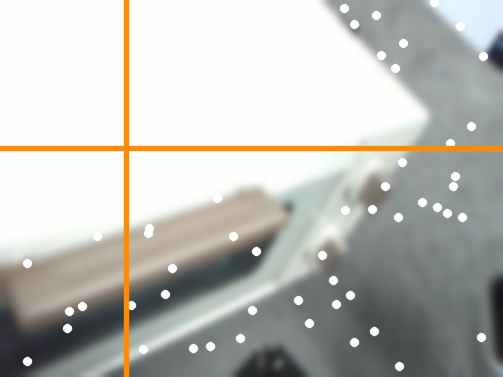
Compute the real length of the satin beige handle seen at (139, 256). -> Approx. 134 millimetres.
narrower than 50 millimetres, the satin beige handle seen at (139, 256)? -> Yes.
